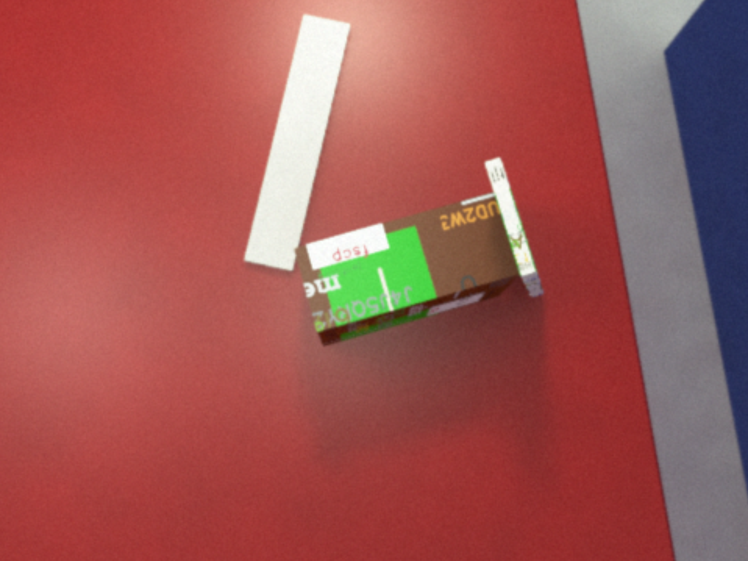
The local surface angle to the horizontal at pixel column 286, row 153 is 0°.
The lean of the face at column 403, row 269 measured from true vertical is 90°.
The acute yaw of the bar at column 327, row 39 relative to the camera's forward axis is 8°.
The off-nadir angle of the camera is 8°.
